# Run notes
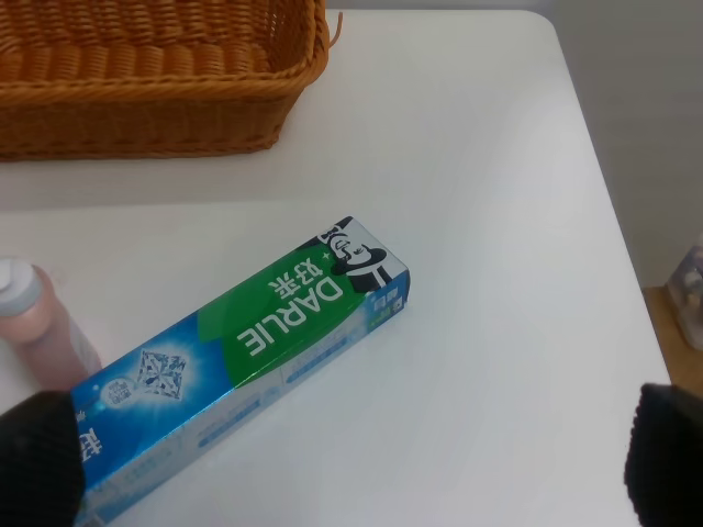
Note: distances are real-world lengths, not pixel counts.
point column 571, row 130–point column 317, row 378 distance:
327 millimeters.
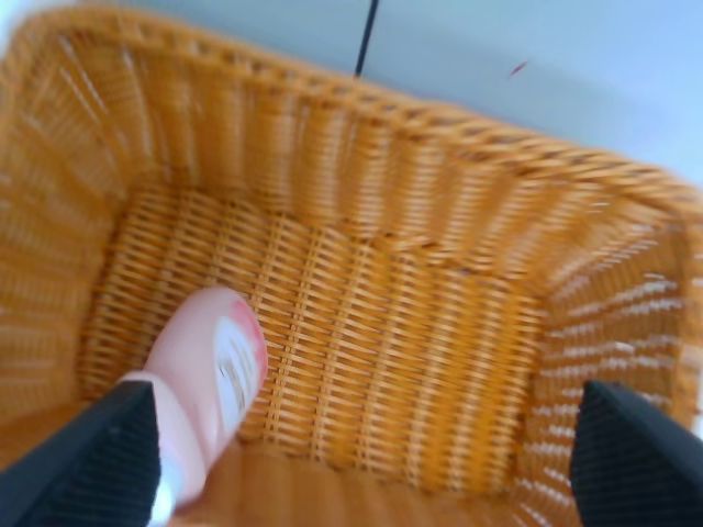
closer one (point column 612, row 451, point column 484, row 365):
Point column 612, row 451.
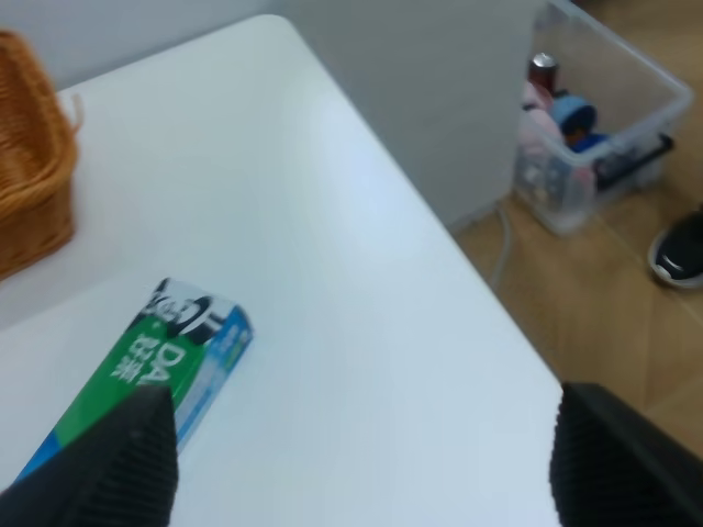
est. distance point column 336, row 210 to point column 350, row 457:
208 millimeters.
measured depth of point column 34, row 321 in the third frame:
499 millimeters.
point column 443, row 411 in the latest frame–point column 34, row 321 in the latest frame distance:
305 millimeters.
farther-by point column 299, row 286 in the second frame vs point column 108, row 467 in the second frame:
256 millimeters.
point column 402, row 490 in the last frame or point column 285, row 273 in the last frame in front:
Point column 402, row 490 in the last frame.
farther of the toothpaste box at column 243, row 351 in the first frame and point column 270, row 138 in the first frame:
Point column 270, row 138 in the first frame.
